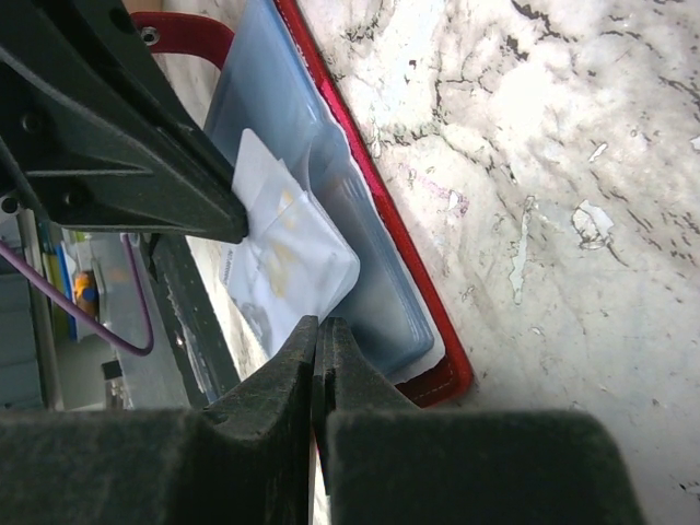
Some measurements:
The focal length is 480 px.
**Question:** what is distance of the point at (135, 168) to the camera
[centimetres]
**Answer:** 15.9

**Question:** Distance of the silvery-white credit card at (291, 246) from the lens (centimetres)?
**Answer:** 14.9

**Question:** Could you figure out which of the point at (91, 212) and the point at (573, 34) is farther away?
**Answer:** point at (91, 212)

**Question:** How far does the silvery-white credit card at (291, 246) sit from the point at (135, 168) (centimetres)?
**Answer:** 6.1

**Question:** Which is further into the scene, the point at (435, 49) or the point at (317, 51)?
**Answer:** point at (317, 51)

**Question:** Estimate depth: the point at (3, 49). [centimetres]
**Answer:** 13.3

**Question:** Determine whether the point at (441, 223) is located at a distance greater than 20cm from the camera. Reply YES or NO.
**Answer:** NO

